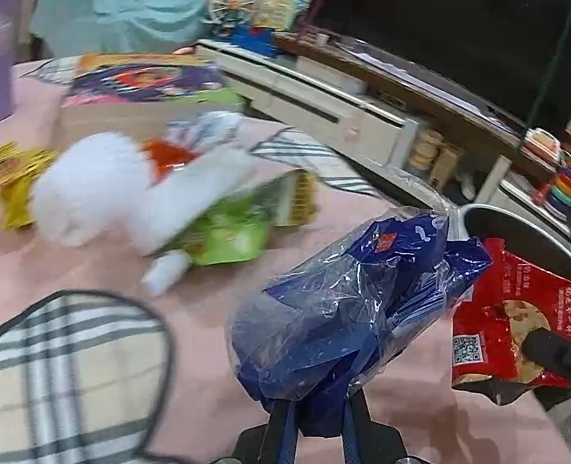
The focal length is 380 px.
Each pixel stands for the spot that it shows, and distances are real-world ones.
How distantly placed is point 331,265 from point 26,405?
152 millimetres

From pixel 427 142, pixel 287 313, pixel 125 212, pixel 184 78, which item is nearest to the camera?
pixel 287 313

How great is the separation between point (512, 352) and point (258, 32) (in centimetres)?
181.4

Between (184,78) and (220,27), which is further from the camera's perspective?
(220,27)

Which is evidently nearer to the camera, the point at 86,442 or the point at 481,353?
the point at 86,442

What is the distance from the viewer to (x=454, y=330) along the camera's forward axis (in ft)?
0.554

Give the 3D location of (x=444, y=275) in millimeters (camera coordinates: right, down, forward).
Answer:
(53, 13, 117)

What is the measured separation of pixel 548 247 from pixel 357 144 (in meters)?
1.131

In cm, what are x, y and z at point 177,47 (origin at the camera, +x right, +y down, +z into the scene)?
(-55.2, -95.0, 169.5)

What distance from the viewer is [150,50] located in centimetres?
161.4

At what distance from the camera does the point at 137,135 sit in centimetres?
32.8

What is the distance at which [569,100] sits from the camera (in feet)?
3.331

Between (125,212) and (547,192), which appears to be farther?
(547,192)

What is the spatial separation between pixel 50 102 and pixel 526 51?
55.22 inches

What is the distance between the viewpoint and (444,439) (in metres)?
0.165

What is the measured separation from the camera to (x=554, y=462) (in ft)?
0.523

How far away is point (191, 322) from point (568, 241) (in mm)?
1296

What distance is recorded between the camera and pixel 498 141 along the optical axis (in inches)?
44.67

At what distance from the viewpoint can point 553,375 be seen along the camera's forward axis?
0.140 m

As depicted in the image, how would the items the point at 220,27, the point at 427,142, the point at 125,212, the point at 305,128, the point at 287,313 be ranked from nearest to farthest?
the point at 287,313, the point at 125,212, the point at 427,142, the point at 305,128, the point at 220,27

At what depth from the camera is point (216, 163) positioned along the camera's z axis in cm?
21.4

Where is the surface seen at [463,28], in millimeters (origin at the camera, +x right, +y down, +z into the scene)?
(642, -813, 1176)

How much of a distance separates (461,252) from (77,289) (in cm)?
19.5
